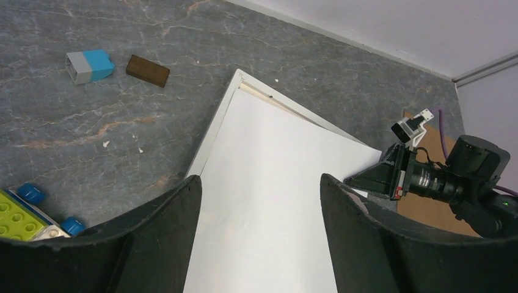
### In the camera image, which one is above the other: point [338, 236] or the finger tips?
The finger tips

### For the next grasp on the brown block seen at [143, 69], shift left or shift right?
Left

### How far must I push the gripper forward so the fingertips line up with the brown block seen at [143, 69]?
27.6 centimeters

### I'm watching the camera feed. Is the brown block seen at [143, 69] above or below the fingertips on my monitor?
Above

